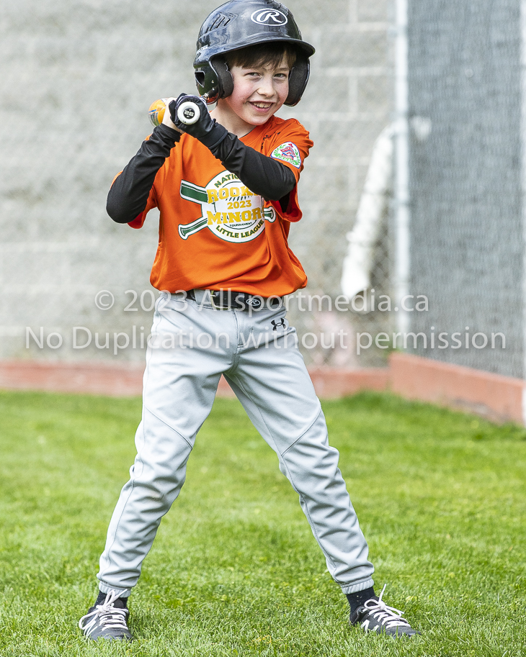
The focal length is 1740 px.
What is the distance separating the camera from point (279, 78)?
480cm

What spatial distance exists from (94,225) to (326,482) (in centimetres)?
951

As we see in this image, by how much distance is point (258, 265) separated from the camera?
483 cm

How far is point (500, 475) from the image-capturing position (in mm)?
8596

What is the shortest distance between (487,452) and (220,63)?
5.25 m

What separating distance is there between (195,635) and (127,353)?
9611 mm

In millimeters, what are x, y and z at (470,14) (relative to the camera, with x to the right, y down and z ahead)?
(1393, -2110, 11619)

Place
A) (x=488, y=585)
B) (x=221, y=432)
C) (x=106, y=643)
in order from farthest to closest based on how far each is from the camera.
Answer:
(x=221, y=432) → (x=488, y=585) → (x=106, y=643)

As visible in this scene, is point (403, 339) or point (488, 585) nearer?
point (488, 585)

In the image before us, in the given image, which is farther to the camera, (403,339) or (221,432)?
(403,339)

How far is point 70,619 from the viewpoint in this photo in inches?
196

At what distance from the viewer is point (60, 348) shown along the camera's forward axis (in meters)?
14.4

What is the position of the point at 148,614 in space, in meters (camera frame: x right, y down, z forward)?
(-0.34, 0.84, 5.09)

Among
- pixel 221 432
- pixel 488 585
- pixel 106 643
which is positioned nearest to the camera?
pixel 106 643

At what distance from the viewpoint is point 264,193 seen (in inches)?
176

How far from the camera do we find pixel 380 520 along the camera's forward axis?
7.01 metres

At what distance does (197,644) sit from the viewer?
4.56m

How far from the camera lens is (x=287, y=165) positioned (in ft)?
15.2

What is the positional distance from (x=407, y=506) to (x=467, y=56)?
502cm

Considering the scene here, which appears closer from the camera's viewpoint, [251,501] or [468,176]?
[251,501]

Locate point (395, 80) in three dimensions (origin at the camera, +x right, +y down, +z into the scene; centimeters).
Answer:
(101, -189, 1319)

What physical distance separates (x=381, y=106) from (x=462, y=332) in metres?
2.25

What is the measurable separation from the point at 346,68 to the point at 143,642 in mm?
9203
